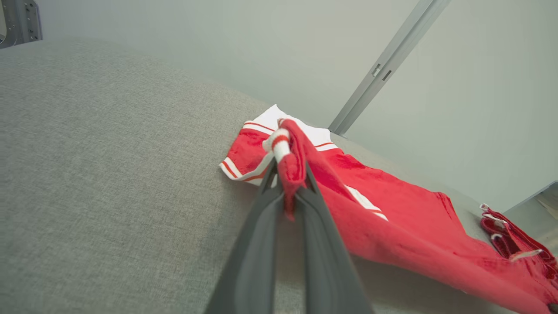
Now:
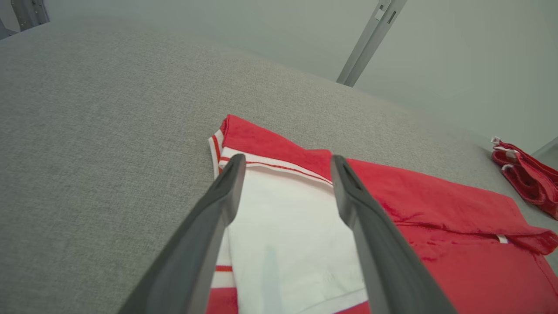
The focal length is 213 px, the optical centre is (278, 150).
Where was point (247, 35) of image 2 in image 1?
[248, 73]
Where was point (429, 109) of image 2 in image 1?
[414, 161]
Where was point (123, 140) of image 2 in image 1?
[106, 206]
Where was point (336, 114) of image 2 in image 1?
hidden
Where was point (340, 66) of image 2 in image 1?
[335, 113]
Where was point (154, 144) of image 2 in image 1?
[144, 213]
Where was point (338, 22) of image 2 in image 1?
[337, 74]
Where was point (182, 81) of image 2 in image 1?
[183, 130]
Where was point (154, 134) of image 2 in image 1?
[144, 199]
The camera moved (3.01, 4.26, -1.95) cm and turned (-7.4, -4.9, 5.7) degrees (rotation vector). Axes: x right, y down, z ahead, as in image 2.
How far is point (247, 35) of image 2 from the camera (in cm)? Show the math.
In image 1: (248, 73)
Lens distortion: small
Without the rotation = (248, 73) rotated by (7.4, 4.9, -5.7) degrees = (256, 44)
Disparity in x = 256 − 247 = 9 px, too small to triangulate
Estimated depth ≈ 65.9 cm
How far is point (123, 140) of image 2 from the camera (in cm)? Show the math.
In image 1: (106, 206)
Lens distortion: too large to triangulate
Estimated depth ≈ 19.0 cm
